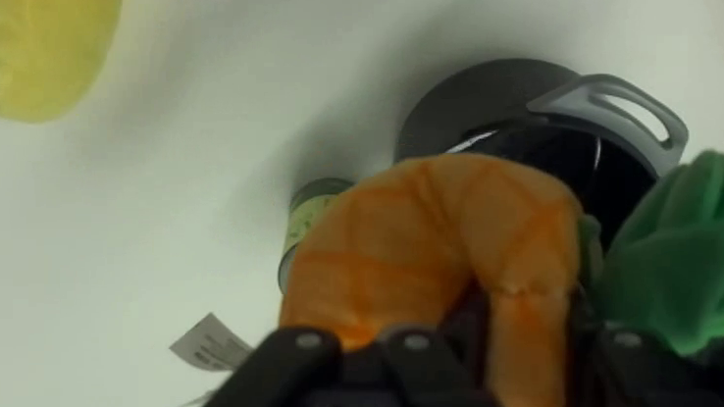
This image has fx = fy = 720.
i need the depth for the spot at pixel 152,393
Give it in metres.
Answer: 0.440 m
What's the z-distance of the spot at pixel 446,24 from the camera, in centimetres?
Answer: 33.4 cm
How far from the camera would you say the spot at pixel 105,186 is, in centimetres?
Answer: 37.4 cm
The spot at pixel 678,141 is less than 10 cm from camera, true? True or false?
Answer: False
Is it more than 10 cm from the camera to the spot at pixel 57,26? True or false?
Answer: True
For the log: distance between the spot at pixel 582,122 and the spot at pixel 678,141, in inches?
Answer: 1.5 in
